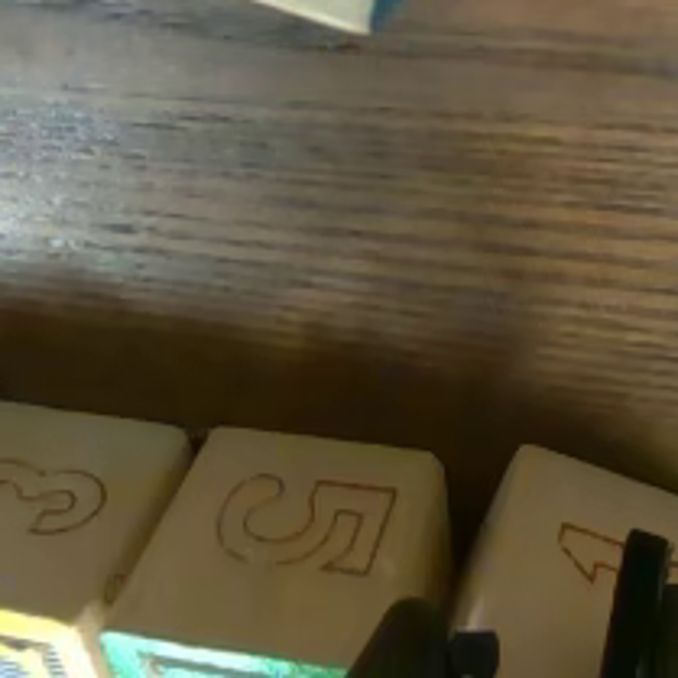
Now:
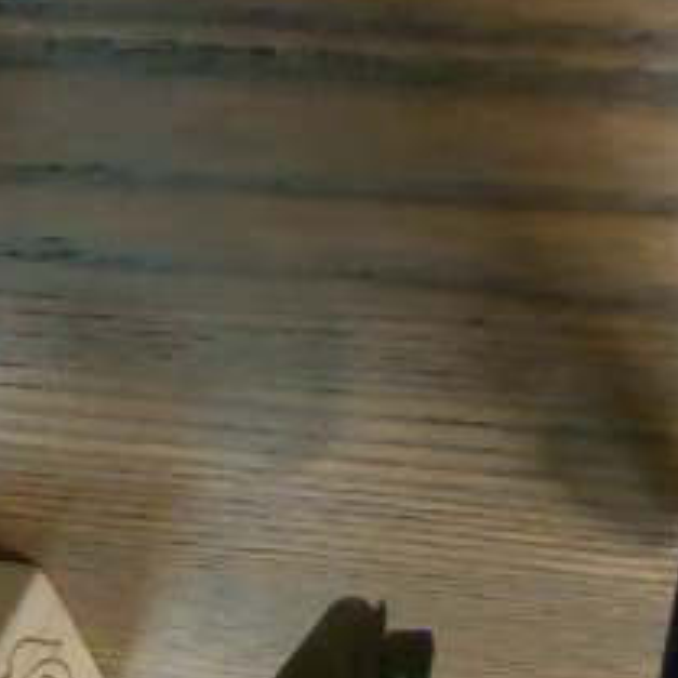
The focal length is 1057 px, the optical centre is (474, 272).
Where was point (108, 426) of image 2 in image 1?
out of view
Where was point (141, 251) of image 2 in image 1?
out of view
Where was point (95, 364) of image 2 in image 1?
out of view
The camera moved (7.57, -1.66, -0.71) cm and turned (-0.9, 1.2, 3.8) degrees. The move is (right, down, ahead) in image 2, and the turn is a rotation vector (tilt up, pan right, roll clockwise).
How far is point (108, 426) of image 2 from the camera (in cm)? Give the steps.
Match in image 1: out of view, so can't triangulate
Depth by eye ≈ 10.9 cm
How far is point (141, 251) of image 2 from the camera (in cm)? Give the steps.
Match in image 1: out of view, so can't triangulate
Depth by eye ≈ 9.3 cm
